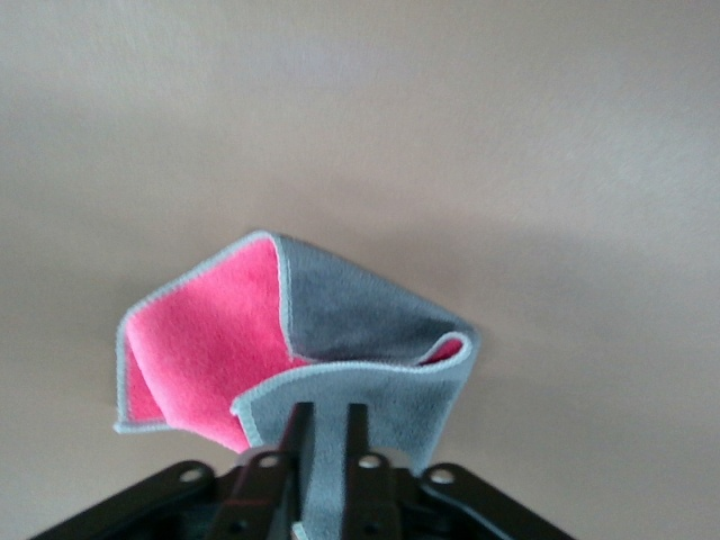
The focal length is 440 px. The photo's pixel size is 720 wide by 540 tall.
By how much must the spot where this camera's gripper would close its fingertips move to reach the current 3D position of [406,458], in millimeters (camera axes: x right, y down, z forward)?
(32, 29, 41)

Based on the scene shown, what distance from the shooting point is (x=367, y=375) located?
0.219m

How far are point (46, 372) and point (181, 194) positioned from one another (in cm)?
13.1

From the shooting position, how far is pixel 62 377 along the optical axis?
0.793 ft

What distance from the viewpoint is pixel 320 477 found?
22.4 cm

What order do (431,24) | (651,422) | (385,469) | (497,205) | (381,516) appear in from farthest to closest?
(651,422), (497,205), (431,24), (385,469), (381,516)

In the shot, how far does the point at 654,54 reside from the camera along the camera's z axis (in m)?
0.200

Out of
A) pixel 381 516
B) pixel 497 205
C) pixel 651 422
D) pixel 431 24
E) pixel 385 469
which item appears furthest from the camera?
pixel 651 422

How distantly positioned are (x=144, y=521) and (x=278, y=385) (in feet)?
0.382

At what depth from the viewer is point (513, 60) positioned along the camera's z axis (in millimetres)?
200

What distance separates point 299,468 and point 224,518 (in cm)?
4.0

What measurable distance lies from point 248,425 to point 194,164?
129mm

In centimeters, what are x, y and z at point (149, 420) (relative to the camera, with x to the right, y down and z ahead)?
(-11.5, 8.0, 23.3)

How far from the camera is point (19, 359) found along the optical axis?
0.782 ft

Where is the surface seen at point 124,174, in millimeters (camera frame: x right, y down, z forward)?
(-118, -48, 213)

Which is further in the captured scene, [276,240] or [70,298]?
[70,298]

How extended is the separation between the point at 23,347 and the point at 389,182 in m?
0.218

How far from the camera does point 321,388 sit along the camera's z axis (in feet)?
0.711

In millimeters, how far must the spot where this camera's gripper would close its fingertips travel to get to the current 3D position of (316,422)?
60

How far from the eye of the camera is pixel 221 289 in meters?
0.227

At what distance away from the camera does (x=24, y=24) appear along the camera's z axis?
195 millimetres

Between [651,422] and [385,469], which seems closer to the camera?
[385,469]

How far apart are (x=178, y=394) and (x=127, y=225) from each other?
3.50 inches

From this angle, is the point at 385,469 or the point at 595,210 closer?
the point at 385,469

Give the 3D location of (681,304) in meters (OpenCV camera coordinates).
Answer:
(0.170, 0.017, 0.231)

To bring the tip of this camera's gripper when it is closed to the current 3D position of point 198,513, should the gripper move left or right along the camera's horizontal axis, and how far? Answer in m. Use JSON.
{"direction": "left", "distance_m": 0.029}

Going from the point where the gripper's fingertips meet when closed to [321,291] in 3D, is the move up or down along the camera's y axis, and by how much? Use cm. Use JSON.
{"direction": "up", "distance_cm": 5.0}
